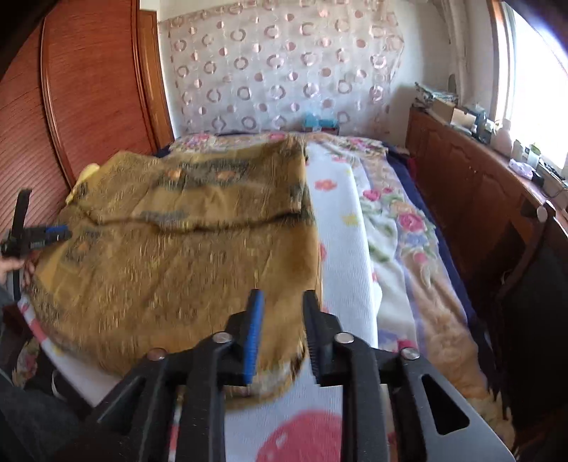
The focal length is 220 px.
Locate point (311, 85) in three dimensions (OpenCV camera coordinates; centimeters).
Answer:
(26.9, -144.3, 161.4)

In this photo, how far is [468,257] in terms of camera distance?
93.0 cm

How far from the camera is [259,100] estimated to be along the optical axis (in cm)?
177.1

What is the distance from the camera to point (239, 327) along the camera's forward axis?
0.270 ft

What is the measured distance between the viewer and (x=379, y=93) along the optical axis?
1517 mm

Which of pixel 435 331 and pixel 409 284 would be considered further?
pixel 409 284

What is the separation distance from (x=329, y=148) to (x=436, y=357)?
118.6 cm

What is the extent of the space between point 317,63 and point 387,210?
5.257 feet

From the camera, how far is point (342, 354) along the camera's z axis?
2.81 inches

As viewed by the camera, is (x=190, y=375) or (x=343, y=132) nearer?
(x=190, y=375)

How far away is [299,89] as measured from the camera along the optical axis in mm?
1661

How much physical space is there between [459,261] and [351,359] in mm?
1430

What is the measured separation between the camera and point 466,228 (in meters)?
0.958

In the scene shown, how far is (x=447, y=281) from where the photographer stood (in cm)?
53.5

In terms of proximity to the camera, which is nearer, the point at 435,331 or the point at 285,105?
the point at 435,331

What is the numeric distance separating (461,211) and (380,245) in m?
0.874

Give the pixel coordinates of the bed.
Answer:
(340,227)

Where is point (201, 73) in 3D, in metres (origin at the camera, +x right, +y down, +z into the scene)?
(-0.794, -1.677, 1.577)
